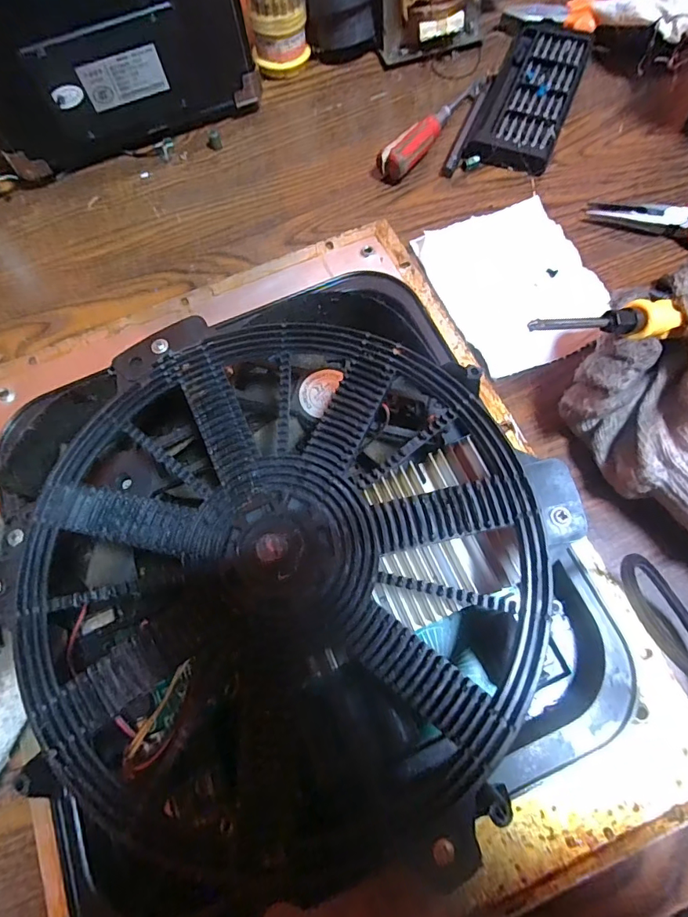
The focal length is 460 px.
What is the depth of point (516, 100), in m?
0.37
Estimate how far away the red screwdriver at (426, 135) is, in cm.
37.4
